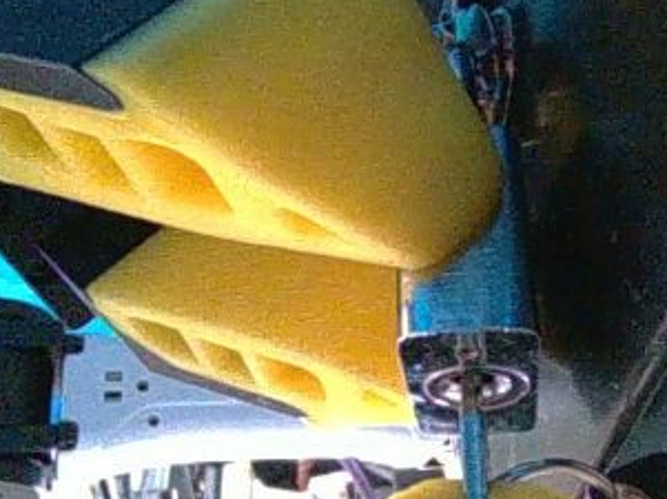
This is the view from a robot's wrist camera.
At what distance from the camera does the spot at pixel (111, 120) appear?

about 9 cm

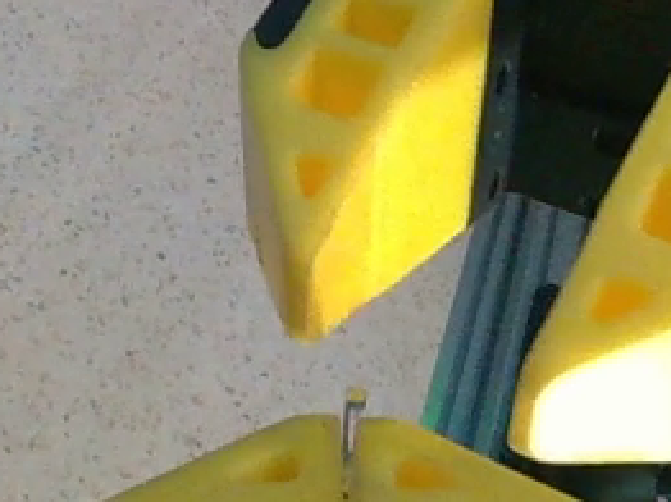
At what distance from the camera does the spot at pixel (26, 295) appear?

about 38 cm

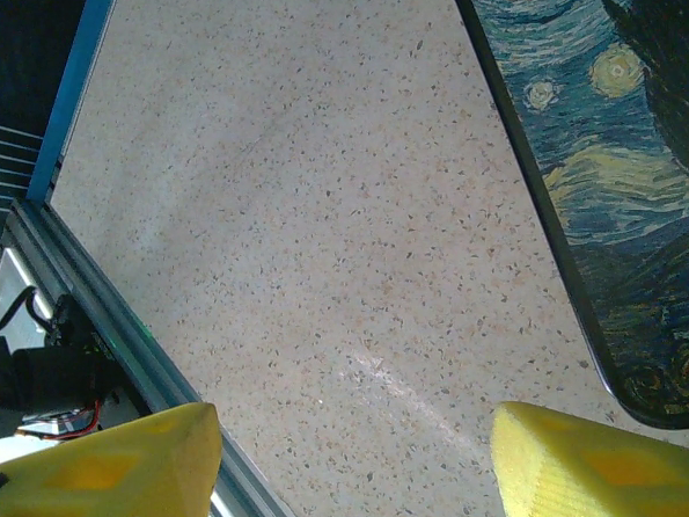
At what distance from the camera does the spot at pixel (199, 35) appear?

about 40 cm

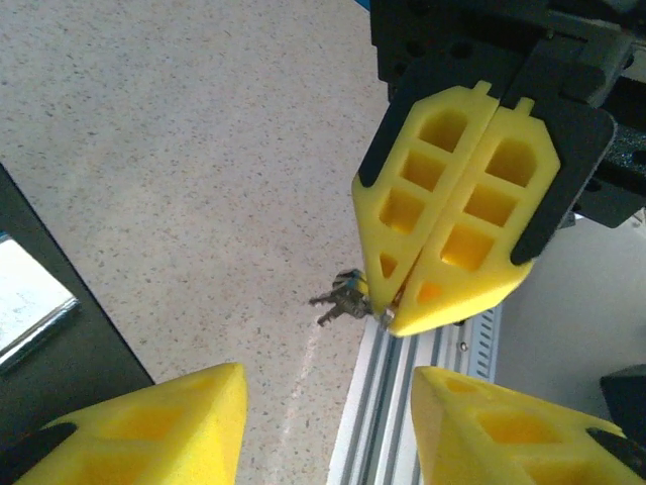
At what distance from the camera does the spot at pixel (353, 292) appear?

about 11 cm

